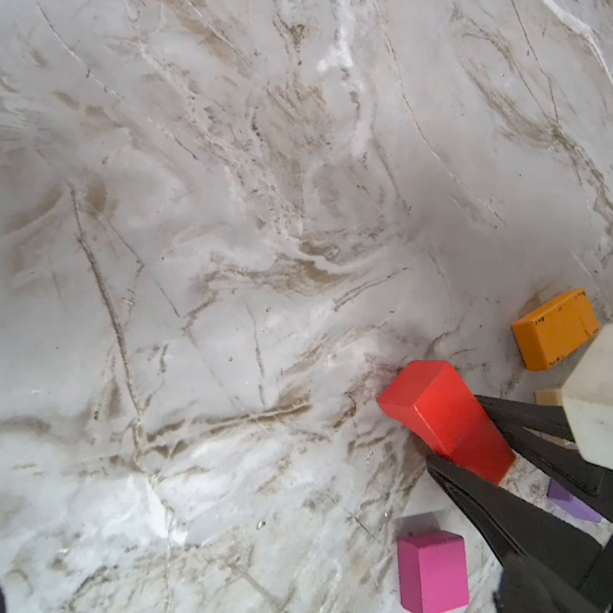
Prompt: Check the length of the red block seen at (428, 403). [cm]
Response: 7.1

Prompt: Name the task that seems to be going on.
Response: Picking up or placing a coloured block

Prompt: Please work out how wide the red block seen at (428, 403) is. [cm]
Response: 3.2

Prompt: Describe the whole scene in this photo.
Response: A black gripper reaches in from the lower right and holds a red block over a glossy, marble-patterned surface in white, grey and brown. Orange, pink and purple blocks lie nearby, partly around the gripper. The left and upper parts of the surface are mostly empty.

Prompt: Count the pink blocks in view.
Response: One pink block

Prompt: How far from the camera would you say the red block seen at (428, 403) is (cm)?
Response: 23.5

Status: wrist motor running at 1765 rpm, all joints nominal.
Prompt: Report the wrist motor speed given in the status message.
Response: The wrist motor is running at 1765 rpm.

